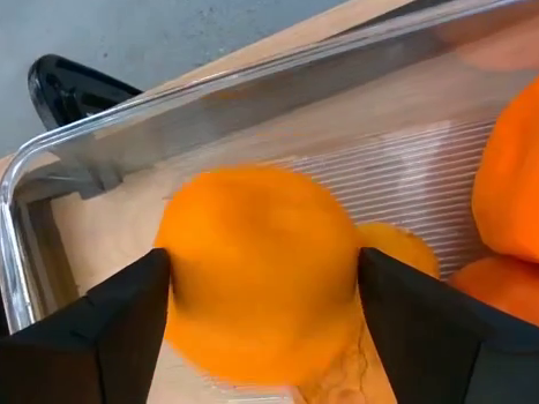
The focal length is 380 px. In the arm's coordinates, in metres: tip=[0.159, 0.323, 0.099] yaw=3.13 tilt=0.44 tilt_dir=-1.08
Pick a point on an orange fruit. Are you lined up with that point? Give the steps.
Orange fruit: pixel (253, 264)
Spot straight below the gripper: (257, 265)
Error right in the picture ≈ 0.001 m
Error up in the picture ≈ 0.002 m
Picture right, in the arm's axes = (cos(yaw), sin(yaw)) = (cos(3.13), sin(3.13)) = (-1.000, 0.012)
Picture up, in the arm's axes = (-sin(yaw), cos(yaw)) = (-0.012, -1.000)
Move = error right * picture right + error up * picture up = 0.001 * (-1.000, 0.012) + 0.002 * (-0.012, -1.000) = (-0.001, -0.002) m
Goal = tip + move = (0.159, 0.323) + (-0.001, -0.002) = (0.158, 0.321) m
Distance to move = sqrt((-0.001)^2 + (-0.002)^2) = 0.002 m
Lined up (within 0.02 m)? 0.002 < 0.02, so yes
